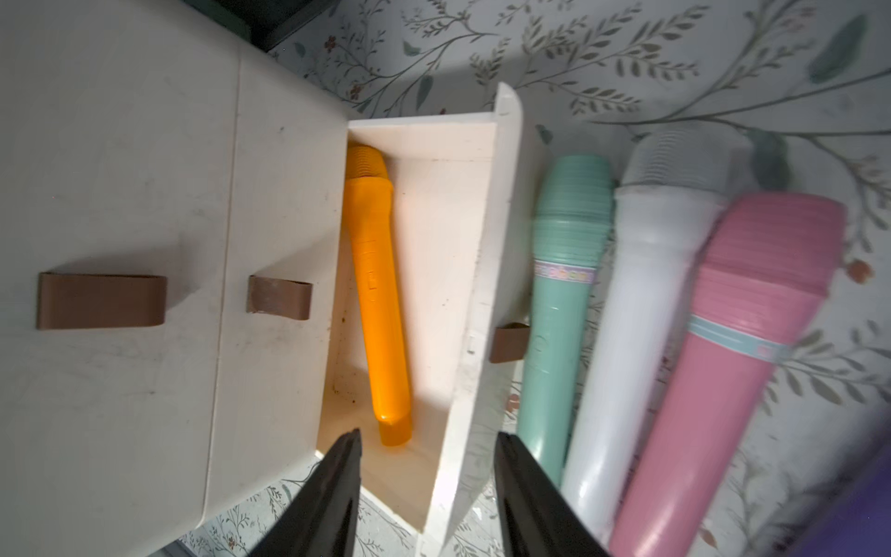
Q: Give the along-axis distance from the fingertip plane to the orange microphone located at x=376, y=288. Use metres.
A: Approximately 0.166 m
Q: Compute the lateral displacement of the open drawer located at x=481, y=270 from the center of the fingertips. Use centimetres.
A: Right 2.7 cm
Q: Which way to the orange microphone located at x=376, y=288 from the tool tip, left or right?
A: Left
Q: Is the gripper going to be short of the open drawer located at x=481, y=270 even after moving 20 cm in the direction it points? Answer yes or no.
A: No
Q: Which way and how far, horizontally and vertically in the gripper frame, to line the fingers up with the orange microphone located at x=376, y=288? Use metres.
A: Left 0.049 m, then down 0.040 m
